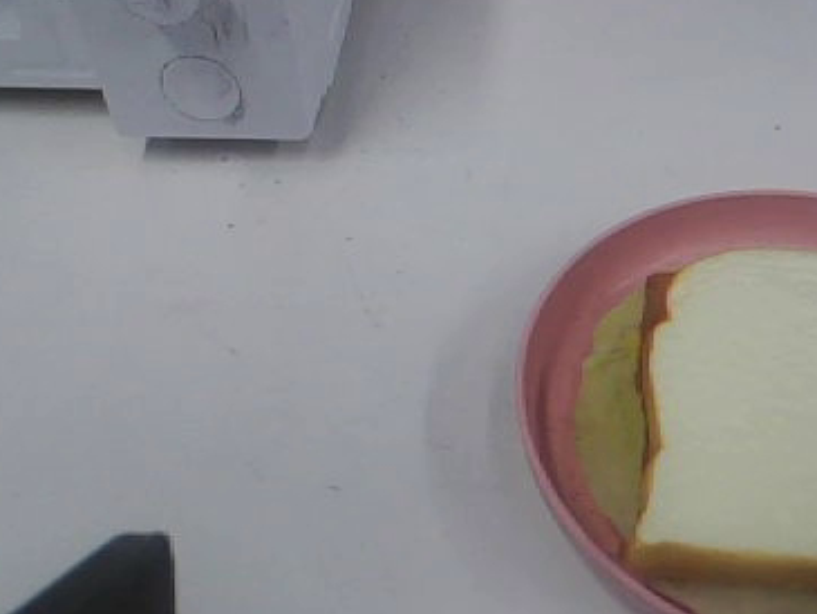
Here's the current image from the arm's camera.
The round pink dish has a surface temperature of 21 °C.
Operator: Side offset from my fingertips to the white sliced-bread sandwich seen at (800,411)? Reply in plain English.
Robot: The lateral offset of the white sliced-bread sandwich seen at (800,411) from the gripper fingertips is 10.3 cm right.
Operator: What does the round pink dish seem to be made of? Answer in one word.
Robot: Plastic
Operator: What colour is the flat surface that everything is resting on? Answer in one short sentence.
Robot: The surface is a greyish white.
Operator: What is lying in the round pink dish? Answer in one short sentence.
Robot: A piece of sliced white bread is lying in the pink dish.
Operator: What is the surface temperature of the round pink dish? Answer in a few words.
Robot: 21 °C
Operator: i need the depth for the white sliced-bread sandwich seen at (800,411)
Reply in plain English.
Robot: The distance between the lens and the white sliced-bread sandwich seen at (800,411) is 37.1 cm.
